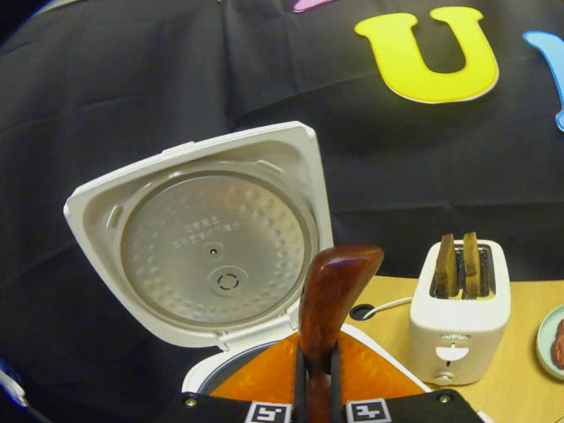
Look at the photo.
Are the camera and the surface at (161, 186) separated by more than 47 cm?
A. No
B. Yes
A
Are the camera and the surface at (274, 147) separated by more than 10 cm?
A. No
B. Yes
B
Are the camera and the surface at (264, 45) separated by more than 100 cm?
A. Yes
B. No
B
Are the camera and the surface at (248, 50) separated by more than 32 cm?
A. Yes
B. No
A
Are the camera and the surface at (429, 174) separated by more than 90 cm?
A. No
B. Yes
A
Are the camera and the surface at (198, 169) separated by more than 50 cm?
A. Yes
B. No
B
